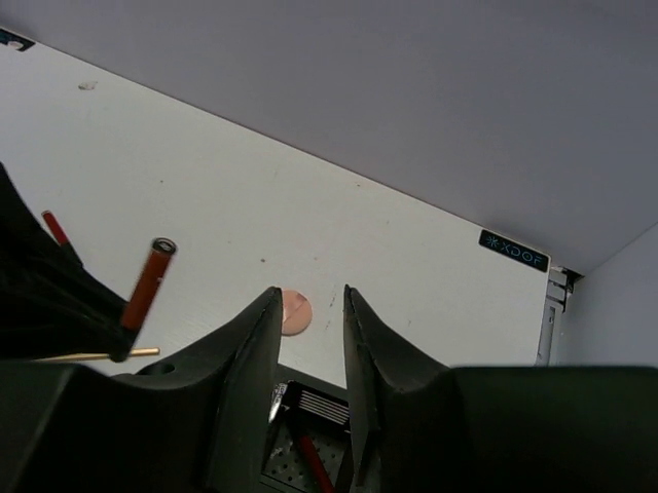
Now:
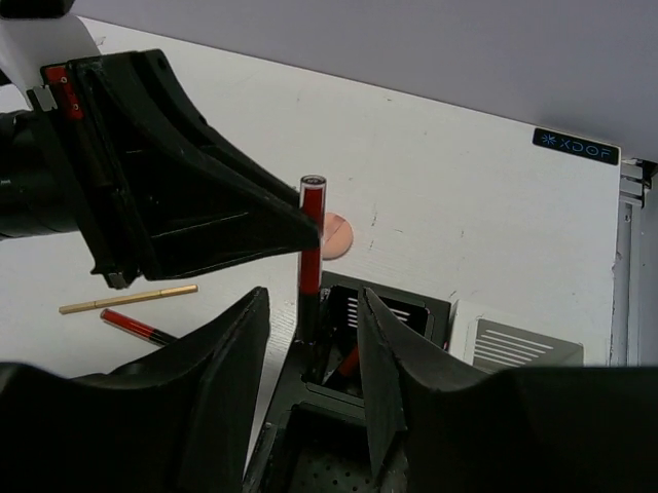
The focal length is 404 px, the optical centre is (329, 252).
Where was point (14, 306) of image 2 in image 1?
out of view
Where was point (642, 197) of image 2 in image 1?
[563, 302]
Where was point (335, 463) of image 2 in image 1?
out of view
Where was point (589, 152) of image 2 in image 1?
[524, 257]
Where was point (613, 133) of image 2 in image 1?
[546, 243]
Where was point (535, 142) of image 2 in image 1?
[480, 242]
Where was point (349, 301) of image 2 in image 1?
[302, 393]
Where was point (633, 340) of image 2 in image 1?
hidden
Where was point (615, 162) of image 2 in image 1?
[544, 270]
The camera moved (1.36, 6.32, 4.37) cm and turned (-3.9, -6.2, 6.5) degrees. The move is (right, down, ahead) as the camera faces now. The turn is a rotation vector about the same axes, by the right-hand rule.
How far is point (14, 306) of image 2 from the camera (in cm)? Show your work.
Match in image 1: out of view, so can't triangulate
Depth ≈ 45.0 cm
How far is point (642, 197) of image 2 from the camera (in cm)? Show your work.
Match in image 1: (563, 302)
Lens distortion: small
With the camera's turn undone = (563, 302) rotated by (3.9, 6.2, -6.5) degrees = (627, 246)
Parallax in y = 246 - 197 = 49 px
Pixels from centre = 246 - 252 = -6 px
Depth = (focal length · move down - pixels from centre · move ahead) / parallax = (404 · 6.32 - (-6) · 4.37) / 49 = (2553.28 - (-26.22)) / 49 = 2579.5 / 49 = 52.6 cm
